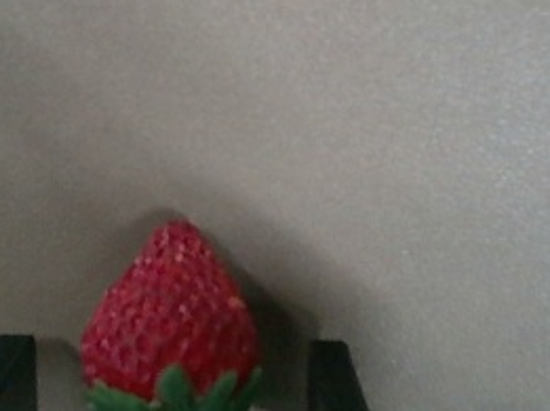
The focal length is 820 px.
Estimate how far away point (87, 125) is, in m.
0.149
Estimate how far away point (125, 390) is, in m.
0.130
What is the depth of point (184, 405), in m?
0.130
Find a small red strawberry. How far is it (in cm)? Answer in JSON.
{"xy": [169, 334], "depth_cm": 13.0}
